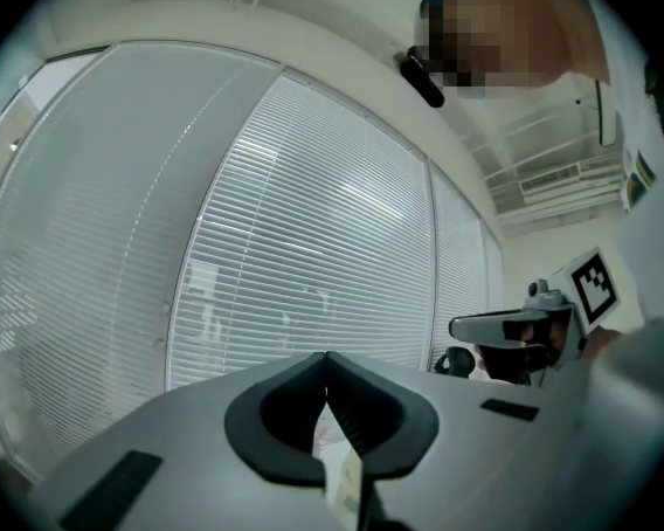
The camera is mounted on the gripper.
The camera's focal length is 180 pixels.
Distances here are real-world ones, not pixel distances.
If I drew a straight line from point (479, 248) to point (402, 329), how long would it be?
About 141.3 cm.
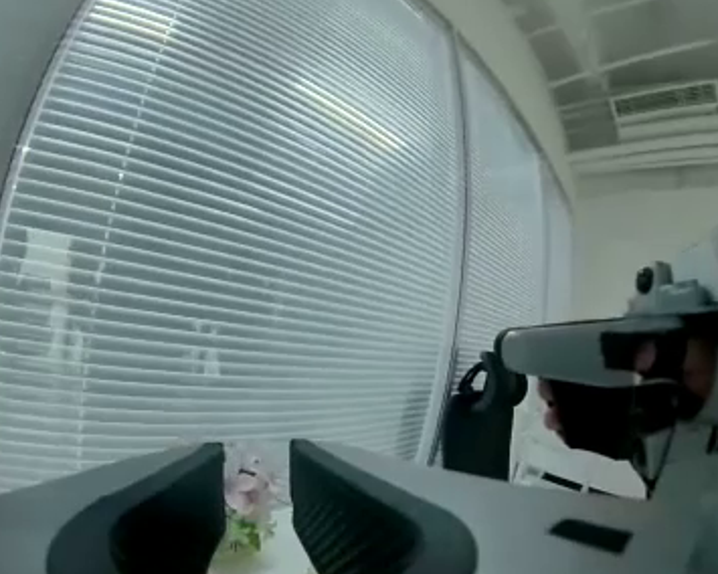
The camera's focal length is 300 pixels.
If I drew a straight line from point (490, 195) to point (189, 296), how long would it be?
About 115.9 cm.
